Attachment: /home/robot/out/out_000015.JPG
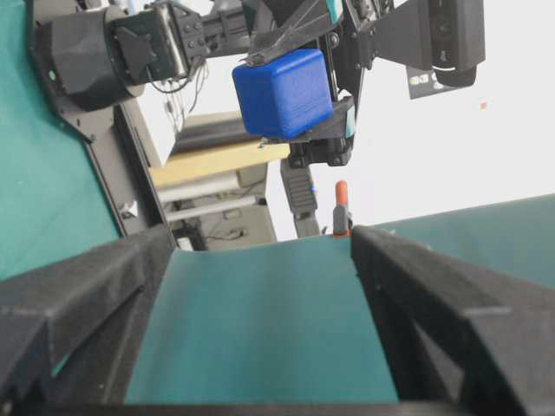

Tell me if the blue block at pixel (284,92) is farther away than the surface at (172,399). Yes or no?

No

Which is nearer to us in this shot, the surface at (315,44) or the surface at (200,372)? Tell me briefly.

The surface at (315,44) is closer.

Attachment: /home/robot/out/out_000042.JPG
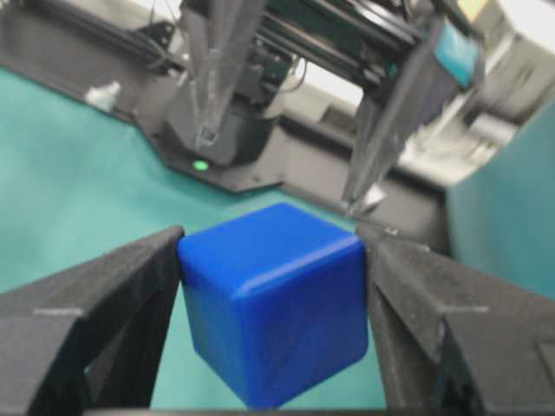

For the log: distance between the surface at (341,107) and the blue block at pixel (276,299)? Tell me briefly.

Straight line: 82.5cm.

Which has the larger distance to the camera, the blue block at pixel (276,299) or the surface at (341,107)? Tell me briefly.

The surface at (341,107) lies farther out.

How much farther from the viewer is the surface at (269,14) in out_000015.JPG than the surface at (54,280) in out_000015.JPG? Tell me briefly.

The surface at (269,14) in out_000015.JPG is 24.2cm farther back.

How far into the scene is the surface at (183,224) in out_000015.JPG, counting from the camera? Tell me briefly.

It's roughly 198.0cm from the lens.

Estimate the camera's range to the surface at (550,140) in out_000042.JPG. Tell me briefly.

I'd say 64.0cm.

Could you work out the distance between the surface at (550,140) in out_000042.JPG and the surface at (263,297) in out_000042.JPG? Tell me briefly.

I'd say 60.9cm.

